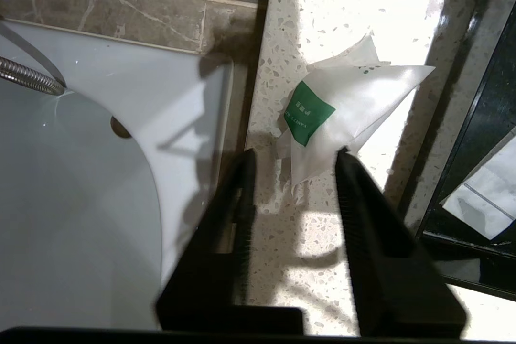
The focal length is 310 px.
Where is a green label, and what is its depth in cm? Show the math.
Pixel: (309, 111)
Opposite edges: (290, 129), (317, 96)
Size in pixels = sqrt((317 - 290)**2 + (129 - 96)**2) = 43 px
Actual size ~ 2.3 cm
Depth = focal length * actual size / size in pixels = 310 * 2.3 / 43 = 16.6 cm
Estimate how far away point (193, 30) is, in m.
0.437
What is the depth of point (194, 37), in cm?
43.8
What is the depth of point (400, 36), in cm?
17.6
